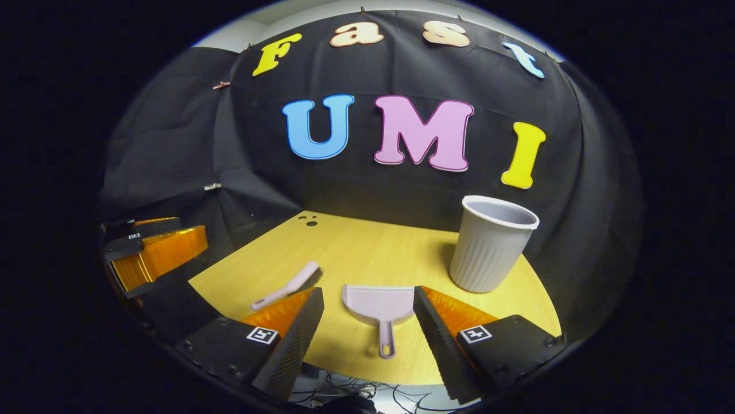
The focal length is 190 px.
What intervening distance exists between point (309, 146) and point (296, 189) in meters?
0.234

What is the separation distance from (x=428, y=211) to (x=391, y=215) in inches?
5.64

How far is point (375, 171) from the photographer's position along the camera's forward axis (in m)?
0.636

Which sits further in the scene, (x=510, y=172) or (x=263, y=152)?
(x=263, y=152)

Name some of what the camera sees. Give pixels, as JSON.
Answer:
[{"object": "desktop", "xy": [367, 253]}, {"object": "white ribbed garbage bin", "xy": [491, 244]}, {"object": "broom", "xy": [287, 286]}, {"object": "pale dustpan", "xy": [379, 305]}]

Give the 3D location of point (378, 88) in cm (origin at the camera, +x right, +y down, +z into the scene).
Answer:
(3.2, -45.6, 47.4)

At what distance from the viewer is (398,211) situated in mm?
699

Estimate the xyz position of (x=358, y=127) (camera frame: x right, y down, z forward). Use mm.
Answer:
(-35, -328, 571)

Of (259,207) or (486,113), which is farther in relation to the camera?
(259,207)

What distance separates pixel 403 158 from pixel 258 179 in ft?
2.290

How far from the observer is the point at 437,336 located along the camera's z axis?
0.234 ft

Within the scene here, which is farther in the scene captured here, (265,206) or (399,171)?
(265,206)

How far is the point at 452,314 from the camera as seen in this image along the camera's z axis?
8.5 centimetres

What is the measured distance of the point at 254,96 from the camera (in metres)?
0.544

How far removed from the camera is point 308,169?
0.702 m

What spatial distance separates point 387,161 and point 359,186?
155 millimetres

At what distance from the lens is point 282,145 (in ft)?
2.190

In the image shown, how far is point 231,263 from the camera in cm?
43.0
